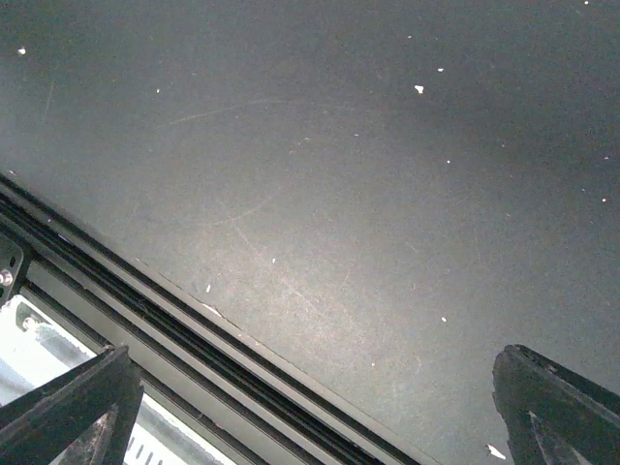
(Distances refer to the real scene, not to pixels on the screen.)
Tell me the distance between the spot at 21,84 and the spot at 617,277.

0.509m

How far off is the spot at 234,229 from whoever took this picture?

0.303m

From where the camera stands, is the spot at 617,277 or the spot at 85,233 closer?

The spot at 617,277

What is the true 3D distance from the spot at 308,211 to the spot at 85,233?

0.215m

